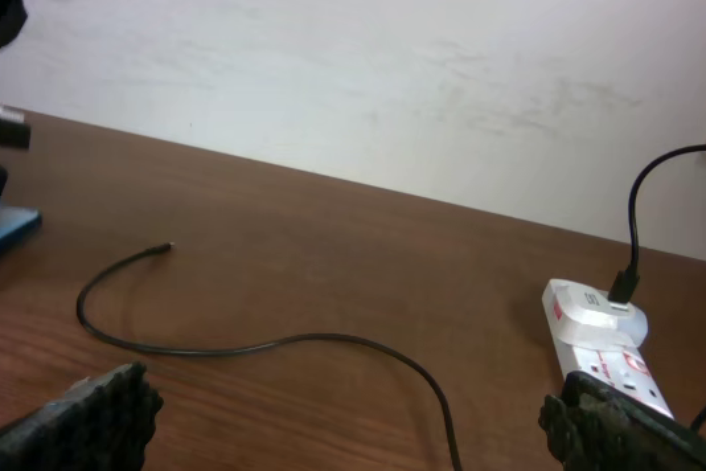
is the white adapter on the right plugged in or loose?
plugged into the power strip
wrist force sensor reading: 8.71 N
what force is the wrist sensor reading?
the wrist force sensor reads 8.71 N.
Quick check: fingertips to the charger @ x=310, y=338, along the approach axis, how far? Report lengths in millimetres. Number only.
206
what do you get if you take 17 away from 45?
45 minus 17 is 28.
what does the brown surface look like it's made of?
it looks like wood or a wood-look laminate.
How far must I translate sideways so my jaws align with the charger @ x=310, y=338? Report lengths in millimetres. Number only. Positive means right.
-39
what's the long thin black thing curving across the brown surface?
a cable
